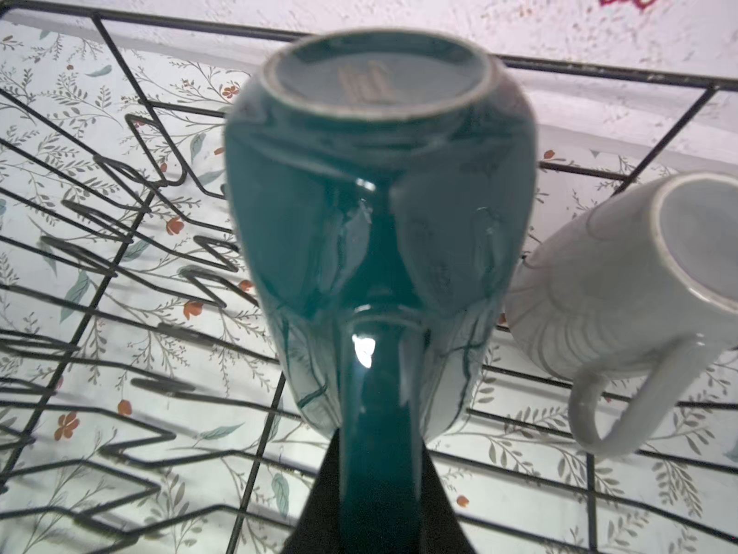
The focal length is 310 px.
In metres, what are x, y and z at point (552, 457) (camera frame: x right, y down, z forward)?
(0.117, 0.107, 0.196)

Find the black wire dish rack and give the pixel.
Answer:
[179,22]

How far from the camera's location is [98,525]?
200 millimetres

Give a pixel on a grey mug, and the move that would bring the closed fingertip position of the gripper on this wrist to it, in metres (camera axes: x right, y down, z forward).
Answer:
[657,268], offset (0.097, -0.052, 0.009)

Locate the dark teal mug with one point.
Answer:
(379, 192)

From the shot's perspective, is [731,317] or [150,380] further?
[150,380]

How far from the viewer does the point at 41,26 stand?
0.37m

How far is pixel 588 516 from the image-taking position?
18.4cm

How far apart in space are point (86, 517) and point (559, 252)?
31.5 centimetres

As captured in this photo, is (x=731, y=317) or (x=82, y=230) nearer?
(x=731, y=317)

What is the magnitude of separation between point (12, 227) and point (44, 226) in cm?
2.8

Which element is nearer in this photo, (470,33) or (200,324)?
(200,324)

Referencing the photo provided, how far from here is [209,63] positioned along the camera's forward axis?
0.33m

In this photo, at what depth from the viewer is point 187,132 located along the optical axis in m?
0.30

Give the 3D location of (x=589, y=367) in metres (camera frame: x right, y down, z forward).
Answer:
(0.106, 0.040, 0.146)

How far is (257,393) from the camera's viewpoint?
220mm

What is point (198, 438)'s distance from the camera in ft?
0.70

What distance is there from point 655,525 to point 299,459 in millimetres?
218

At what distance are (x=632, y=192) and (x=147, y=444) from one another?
304 millimetres

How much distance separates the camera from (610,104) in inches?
10.90
